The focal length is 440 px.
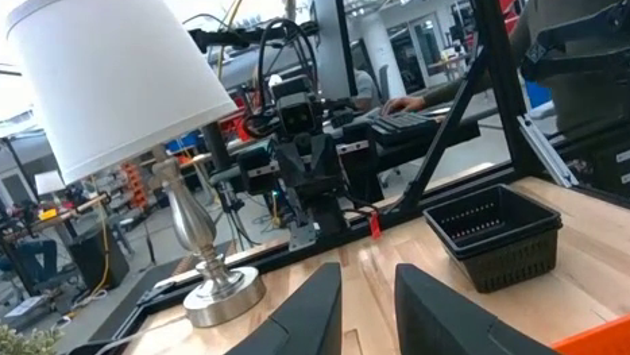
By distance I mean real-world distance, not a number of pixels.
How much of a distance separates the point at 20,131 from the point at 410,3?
12.358 ft

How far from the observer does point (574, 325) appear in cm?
37.4

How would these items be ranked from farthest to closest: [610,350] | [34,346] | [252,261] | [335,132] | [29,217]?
[29,217] > [252,261] > [335,132] > [34,346] > [610,350]

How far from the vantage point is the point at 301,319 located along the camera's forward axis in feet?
0.24

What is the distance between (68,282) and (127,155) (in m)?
4.10

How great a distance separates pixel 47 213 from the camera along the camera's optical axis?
12.992 ft

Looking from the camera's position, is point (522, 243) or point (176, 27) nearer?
point (522, 243)

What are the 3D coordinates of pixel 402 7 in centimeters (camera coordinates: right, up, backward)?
(75.6, 145.5, -381.8)

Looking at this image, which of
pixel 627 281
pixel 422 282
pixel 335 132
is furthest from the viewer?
pixel 335 132

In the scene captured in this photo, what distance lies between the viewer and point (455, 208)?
1.931 ft

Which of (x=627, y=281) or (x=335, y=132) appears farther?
(x=335, y=132)

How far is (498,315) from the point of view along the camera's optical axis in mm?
424

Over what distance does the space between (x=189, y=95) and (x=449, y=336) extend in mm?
532

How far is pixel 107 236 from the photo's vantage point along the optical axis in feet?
12.72

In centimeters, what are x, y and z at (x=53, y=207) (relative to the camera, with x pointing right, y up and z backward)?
(-240.5, -27.7, -406.2)

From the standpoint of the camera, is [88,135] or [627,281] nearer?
[627,281]

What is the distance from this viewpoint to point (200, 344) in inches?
21.90

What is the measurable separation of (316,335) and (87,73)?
0.54 meters

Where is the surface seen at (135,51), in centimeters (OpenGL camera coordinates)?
(-21.3, 14.9, -53.6)

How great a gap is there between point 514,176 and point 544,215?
0.32 m

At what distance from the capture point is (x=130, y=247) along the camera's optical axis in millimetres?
3964

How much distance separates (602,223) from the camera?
1.708 feet

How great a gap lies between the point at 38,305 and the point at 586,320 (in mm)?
4218
